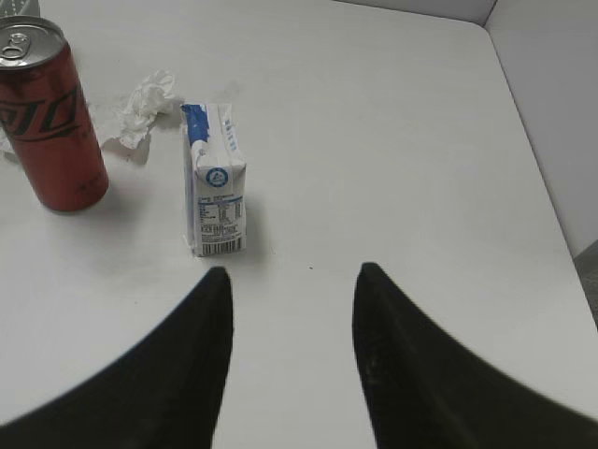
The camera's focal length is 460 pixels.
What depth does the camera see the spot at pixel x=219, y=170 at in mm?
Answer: 291 millimetres
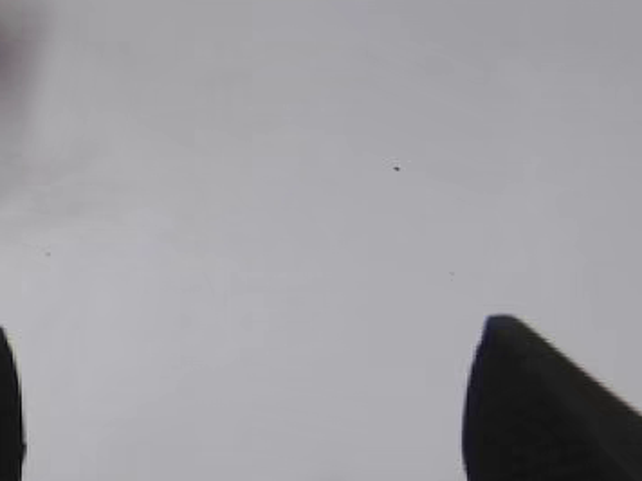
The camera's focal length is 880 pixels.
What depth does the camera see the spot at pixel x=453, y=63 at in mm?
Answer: 353 millimetres
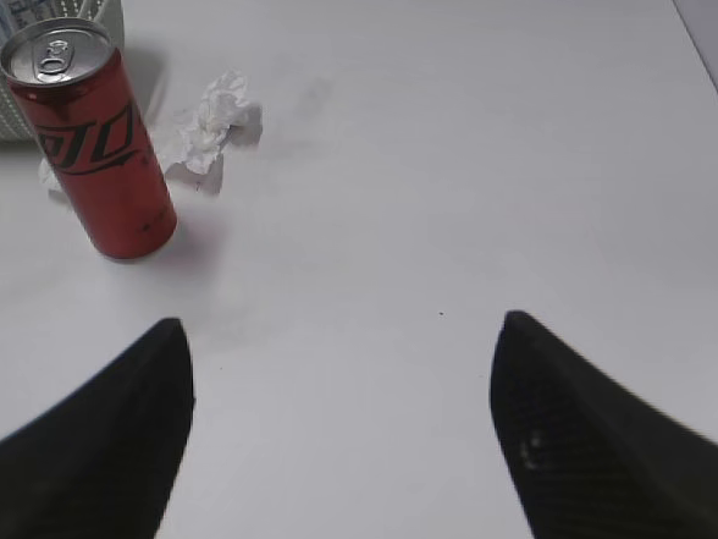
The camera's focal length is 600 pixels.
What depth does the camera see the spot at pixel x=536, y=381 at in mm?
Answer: 99 millimetres
